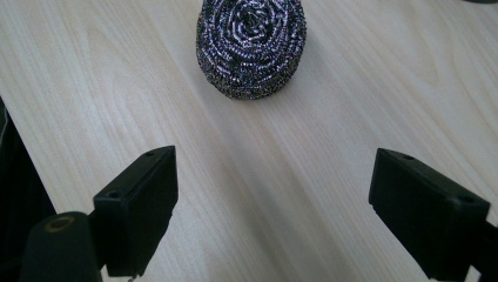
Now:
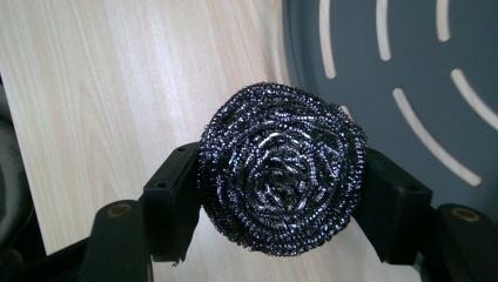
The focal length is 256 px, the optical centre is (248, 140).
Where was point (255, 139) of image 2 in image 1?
moved
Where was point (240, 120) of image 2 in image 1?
moved
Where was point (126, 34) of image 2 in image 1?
out of view
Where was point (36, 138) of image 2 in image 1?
out of view
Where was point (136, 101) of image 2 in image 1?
out of view
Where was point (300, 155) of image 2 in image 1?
moved
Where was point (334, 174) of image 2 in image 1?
moved
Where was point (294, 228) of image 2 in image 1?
moved
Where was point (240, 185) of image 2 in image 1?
moved
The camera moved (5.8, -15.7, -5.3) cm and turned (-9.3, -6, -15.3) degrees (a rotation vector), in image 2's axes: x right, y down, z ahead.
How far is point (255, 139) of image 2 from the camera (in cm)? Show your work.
Match in image 1: it moved, so can't triangulate
Estimated depth ≈ 6.8 cm
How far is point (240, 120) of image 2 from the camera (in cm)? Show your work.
Match in image 1: it moved, so can't triangulate
Estimated depth ≈ 7.1 cm
